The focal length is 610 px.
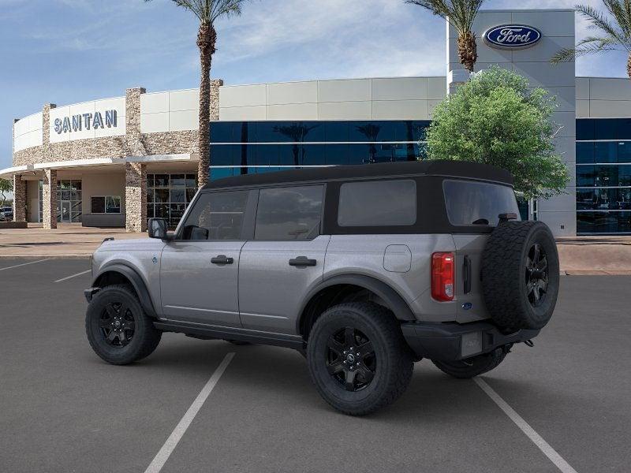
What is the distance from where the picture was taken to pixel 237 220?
5754mm

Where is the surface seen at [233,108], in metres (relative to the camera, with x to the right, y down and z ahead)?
(-4.99, -7.76, 37.19)

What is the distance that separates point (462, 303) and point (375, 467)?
4.62ft

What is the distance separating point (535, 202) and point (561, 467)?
109 ft

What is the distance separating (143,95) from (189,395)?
3831 cm

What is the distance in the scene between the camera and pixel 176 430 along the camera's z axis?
176 inches

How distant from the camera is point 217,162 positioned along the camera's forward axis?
36.4 metres

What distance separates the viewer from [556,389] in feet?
18.4

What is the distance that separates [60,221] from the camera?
183ft

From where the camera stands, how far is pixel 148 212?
4628cm

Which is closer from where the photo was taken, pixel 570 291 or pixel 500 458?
pixel 500 458

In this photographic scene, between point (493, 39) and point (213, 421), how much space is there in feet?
111

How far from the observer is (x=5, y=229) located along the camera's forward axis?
45.6 meters

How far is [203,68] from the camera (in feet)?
89.7

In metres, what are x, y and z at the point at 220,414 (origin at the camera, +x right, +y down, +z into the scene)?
(-0.75, 1.41, 4.88)

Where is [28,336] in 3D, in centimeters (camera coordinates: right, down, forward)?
(-375, 130, 803)

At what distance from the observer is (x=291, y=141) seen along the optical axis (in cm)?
3600

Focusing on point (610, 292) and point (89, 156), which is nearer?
point (610, 292)

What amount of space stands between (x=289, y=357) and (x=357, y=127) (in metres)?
29.9

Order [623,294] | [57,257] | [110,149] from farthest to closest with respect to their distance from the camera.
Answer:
[110,149], [57,257], [623,294]

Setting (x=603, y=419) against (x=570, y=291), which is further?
(x=570, y=291)

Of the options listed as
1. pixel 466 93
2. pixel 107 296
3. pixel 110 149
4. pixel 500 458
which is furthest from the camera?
pixel 110 149

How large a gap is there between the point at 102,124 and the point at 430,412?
1676 inches
